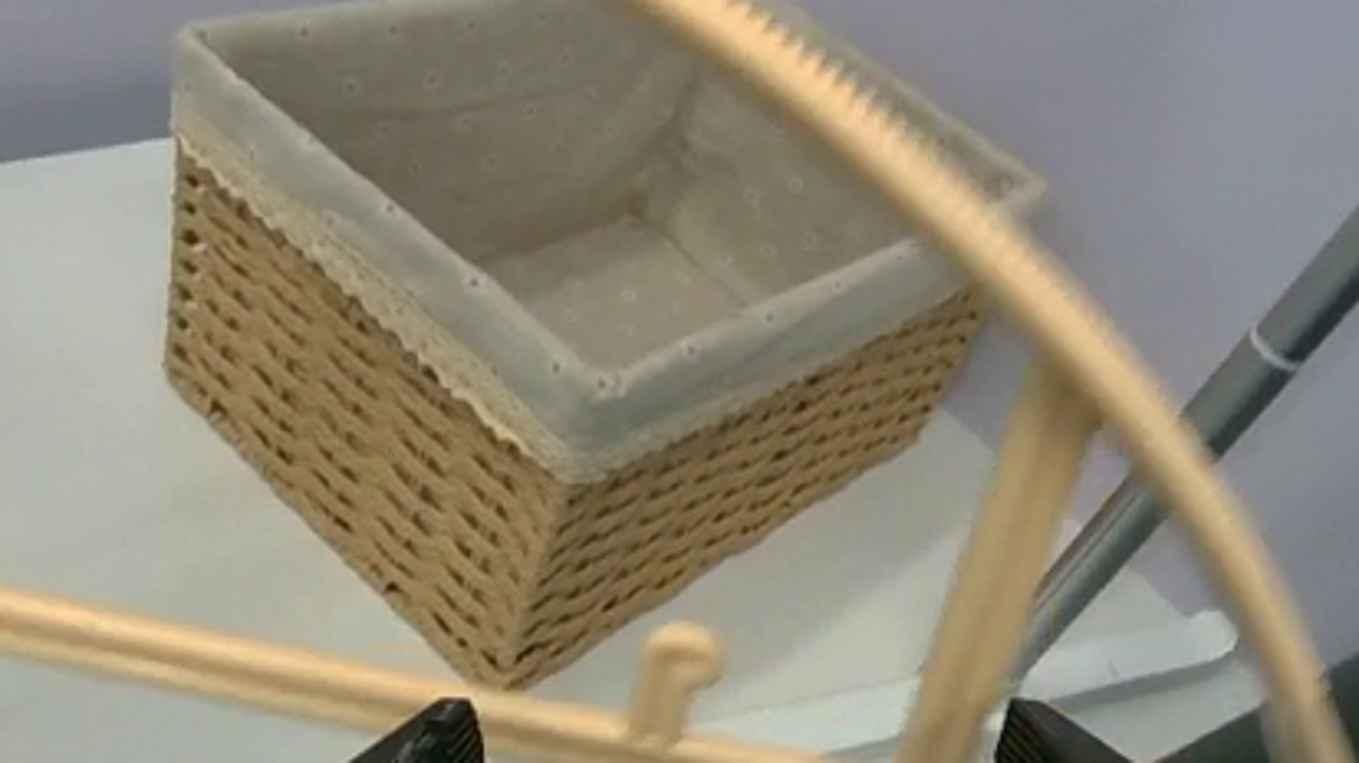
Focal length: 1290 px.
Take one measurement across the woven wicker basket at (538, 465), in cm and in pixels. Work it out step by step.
Actual size ≈ 33.4 cm
Opposite edges: (236, 16), (767, 531)
Apparent size = √((767 - 236)² + (531 - 16)²) = 740 px
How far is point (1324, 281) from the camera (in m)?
0.436
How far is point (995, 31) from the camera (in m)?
0.700
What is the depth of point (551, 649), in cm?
56.1
